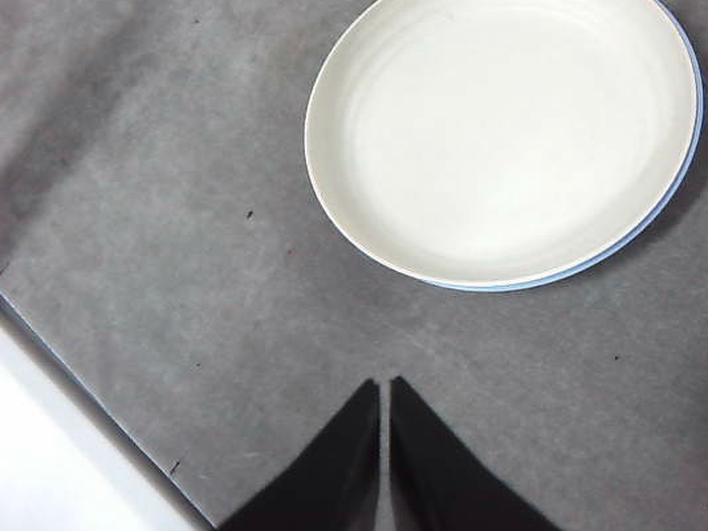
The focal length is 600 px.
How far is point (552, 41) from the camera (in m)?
0.346
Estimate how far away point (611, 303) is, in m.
0.294
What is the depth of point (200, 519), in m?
0.330
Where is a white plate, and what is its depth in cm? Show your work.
Position in the image: (505, 113)
Opposite edges: (306, 121), (700, 121)
Size in the image = 700 - 306 = 394 px
Actual size ≈ 20.9 cm
Depth = focal length × actual size / size in the image = 600 × 20.9 / 394 = 31.8 cm
